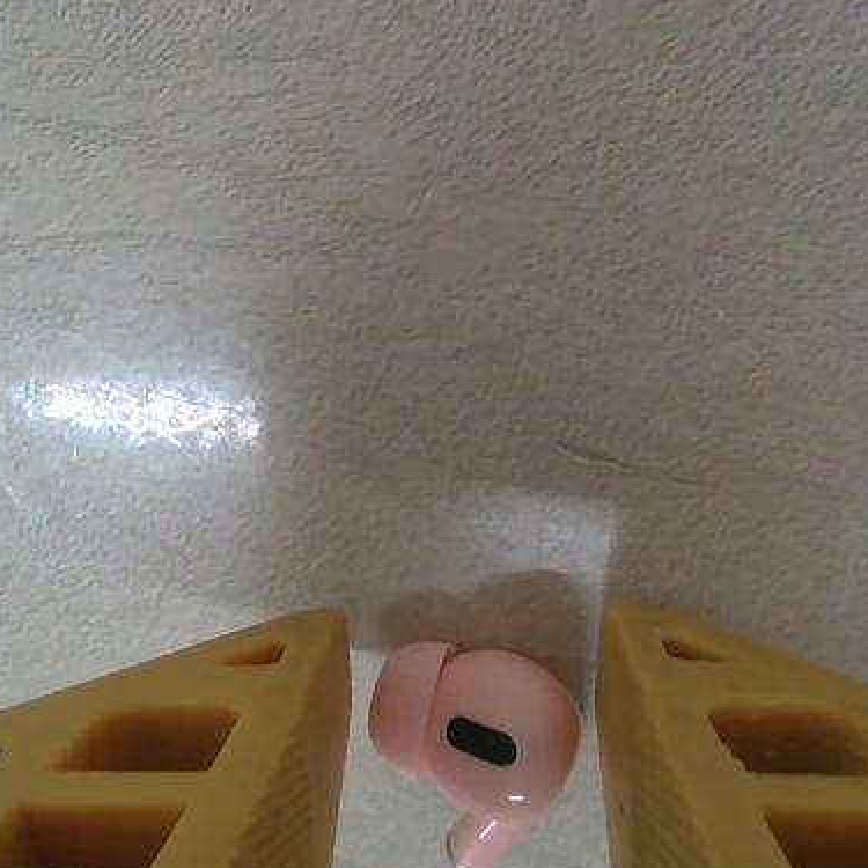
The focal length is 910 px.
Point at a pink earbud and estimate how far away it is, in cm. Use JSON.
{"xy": [477, 721], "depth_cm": 8.9}
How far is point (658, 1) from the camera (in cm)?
6.8
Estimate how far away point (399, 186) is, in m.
0.08
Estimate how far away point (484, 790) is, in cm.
8.8
